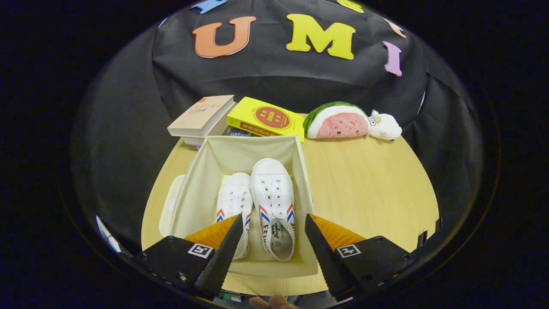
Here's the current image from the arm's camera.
The open cream fabric storage box at x=195, y=189 appears at a camera distance of 20.7 centimeters.
Comparing the spot at x=293, y=129 and the spot at x=345, y=185, the more distant object is the spot at x=293, y=129.
The estimated depth of the lid at x=170, y=205 from the camera is 28.2 centimeters.
Seen from the camera, the spot at x=363, y=95 lies at a depth of 58.2 centimeters.
